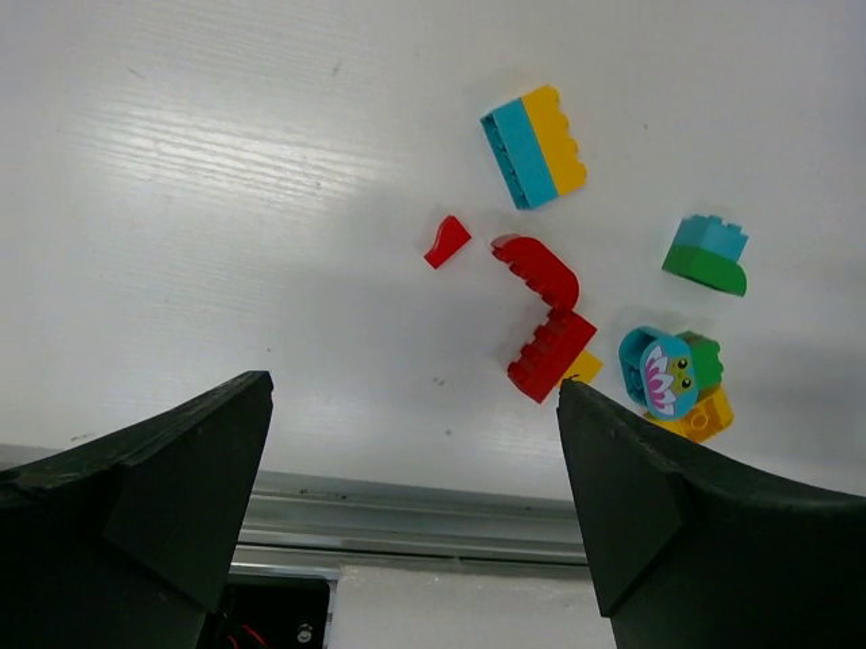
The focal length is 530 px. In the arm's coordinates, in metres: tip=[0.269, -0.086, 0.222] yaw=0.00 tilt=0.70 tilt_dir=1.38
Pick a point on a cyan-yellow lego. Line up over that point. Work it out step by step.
Cyan-yellow lego: at (533, 148)
Going straight down, the gripper lands at: (374, 292)
Error right in the picture ≈ 0.095 m
Error up in the picture ≈ 0.091 m
Picture right, in the arm's axes = (cos(yaw), sin(yaw)) = (cos(0.00), sin(0.00)) = (1.000, 0.000)
Picture up, in the arm's axes = (-sin(yaw), cos(yaw)) = (0.000, 1.000)
Move = error right × picture right + error up × picture up = 0.095 × (1.000, 0.000) + 0.091 × (0.000, 1.000) = (0.095, 0.091) m
New position = tip + move = (0.269, -0.086) + (0.095, 0.091) = (0.364, 0.005) m
Length of the move = √(0.095² + 0.091²) = 0.132 m
Lined up before moving (within 0.02 m)? 0.132 ≥ 0.02, so no
